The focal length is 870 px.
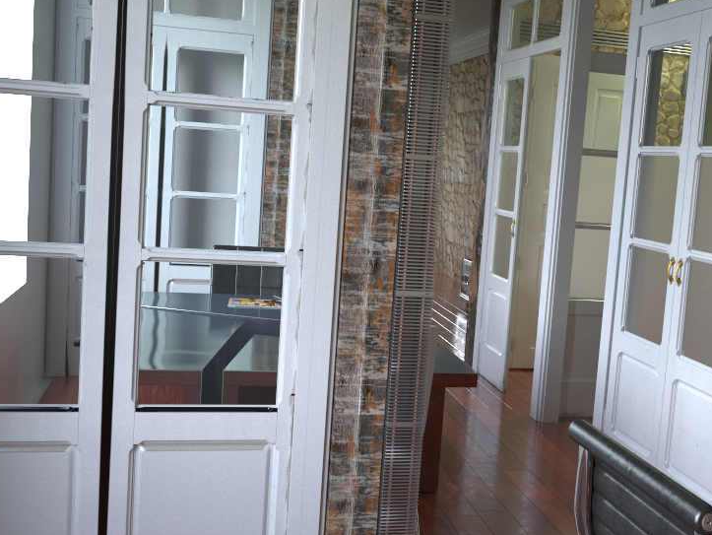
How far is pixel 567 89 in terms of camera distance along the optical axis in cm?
486

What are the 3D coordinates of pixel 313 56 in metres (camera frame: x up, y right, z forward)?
(0.60, -0.12, 2.46)

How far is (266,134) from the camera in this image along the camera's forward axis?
8.13 feet

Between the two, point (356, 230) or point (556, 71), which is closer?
point (356, 230)

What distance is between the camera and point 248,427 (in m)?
2.57

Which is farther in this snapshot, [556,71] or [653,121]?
[556,71]

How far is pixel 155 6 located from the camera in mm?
2381

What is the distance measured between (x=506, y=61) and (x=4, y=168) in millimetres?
4137

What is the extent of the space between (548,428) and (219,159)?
3.18m

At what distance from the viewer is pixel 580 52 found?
4837 mm

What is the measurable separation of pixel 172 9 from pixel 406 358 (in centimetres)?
119

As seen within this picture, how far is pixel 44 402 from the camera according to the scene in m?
2.47

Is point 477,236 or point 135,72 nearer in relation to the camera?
point 135,72

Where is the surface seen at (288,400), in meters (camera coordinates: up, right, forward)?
(-0.39, -0.20, 2.58)

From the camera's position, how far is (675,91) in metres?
3.76

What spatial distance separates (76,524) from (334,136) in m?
1.32

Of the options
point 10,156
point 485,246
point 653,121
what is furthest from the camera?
point 485,246

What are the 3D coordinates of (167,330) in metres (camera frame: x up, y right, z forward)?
(-0.18, -0.53, 2.51)

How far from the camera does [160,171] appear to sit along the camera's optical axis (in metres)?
2.44

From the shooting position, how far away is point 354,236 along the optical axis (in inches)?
99.3

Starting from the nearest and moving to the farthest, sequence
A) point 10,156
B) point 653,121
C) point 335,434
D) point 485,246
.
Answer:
point 10,156 < point 335,434 < point 653,121 < point 485,246

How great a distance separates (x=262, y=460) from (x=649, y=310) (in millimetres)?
2116

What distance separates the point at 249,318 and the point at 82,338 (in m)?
0.46
